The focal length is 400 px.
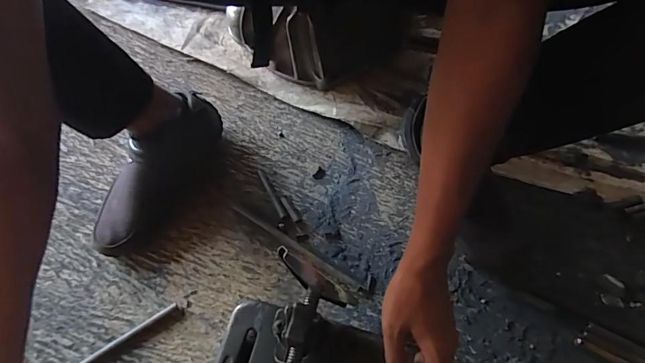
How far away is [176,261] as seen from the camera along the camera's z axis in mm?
586

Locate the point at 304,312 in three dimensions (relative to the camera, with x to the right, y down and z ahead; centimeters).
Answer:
(-1.8, 13.5, 41.8)

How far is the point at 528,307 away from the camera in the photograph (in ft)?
1.728

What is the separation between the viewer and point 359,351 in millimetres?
459

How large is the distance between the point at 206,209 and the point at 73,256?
0.660 feet

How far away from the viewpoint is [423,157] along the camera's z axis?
38.9 cm

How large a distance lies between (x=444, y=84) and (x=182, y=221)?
43.8 centimetres

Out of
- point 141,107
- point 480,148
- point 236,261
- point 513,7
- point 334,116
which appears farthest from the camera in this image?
point 334,116

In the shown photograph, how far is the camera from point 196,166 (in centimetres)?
65.6

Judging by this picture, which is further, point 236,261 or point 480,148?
point 236,261

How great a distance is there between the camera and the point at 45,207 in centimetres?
38.4

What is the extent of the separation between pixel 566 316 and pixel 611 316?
58 mm

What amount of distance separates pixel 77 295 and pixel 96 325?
0.053 m

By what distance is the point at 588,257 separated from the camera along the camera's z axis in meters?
0.551

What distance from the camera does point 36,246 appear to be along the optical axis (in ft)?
1.260

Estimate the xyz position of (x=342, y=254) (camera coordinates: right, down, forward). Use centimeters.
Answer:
(2.9, 10.3, 57.4)

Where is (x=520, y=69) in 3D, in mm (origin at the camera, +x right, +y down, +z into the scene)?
(153, -87, 314)

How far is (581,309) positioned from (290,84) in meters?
0.548

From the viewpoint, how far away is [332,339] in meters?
0.461

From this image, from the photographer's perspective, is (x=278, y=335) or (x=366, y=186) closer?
(x=278, y=335)

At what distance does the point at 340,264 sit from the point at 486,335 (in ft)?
0.681

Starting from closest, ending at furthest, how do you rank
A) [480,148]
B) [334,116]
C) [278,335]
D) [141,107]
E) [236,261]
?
[480,148]
[278,335]
[141,107]
[236,261]
[334,116]

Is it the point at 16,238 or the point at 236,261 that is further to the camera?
the point at 236,261
